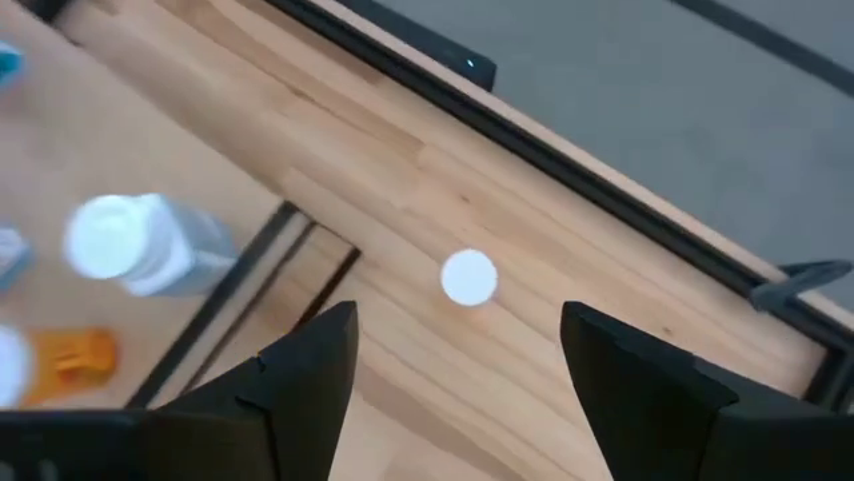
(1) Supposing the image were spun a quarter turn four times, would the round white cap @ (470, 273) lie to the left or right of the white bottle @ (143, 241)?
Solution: Right
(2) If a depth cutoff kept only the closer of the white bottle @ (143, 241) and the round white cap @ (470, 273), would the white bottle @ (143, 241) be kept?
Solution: Yes
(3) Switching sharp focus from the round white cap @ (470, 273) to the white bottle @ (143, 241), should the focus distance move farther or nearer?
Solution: Nearer
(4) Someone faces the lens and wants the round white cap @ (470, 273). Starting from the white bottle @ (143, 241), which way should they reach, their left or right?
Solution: Left
